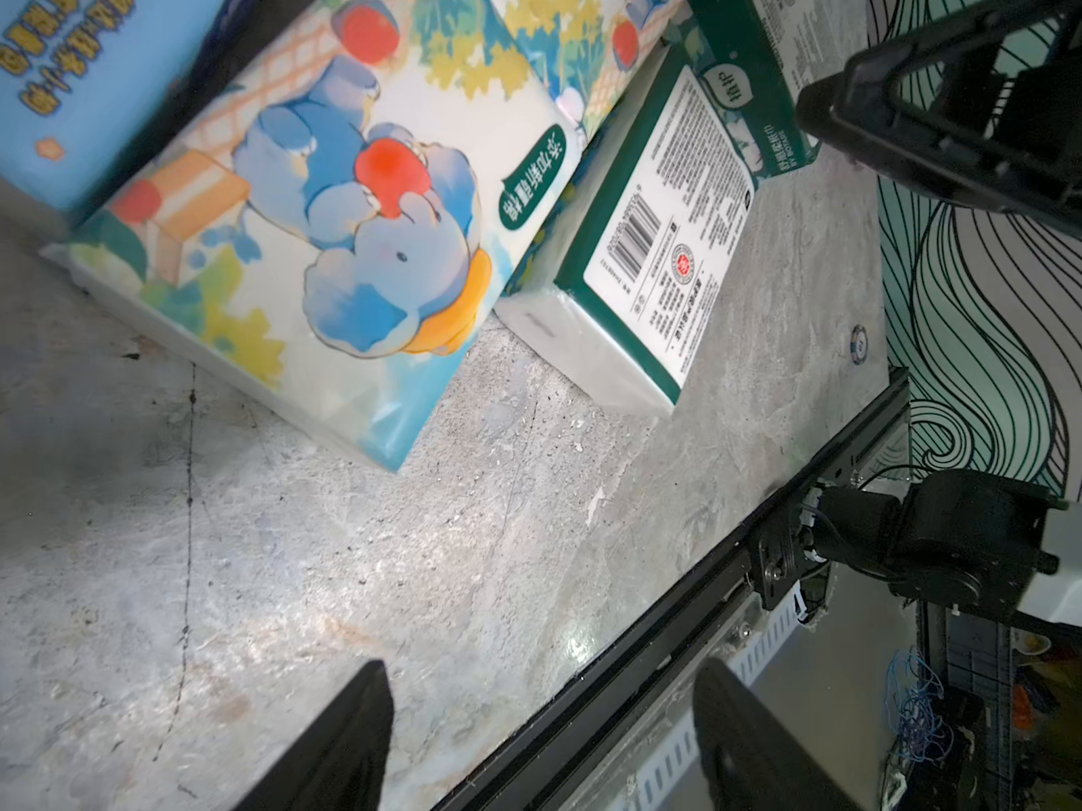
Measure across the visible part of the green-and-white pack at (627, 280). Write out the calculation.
Physical size ~ 14.8 cm
Opposite edges: (571, 379), (720, 119)
Apparent size = sqrt((720 - 571)**2 + (379 - 119)**2) = 300 px
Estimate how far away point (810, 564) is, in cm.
41.8
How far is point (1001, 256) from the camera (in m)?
0.50
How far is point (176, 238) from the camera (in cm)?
10.7
